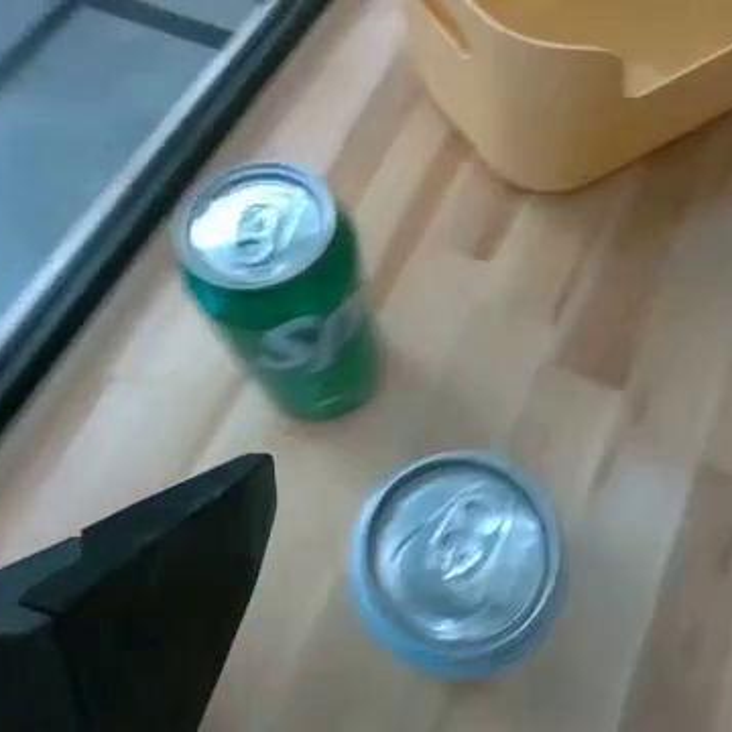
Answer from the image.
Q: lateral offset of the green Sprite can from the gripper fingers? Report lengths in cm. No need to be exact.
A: 7 centimeters to the left.
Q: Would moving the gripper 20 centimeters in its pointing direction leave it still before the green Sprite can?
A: No.
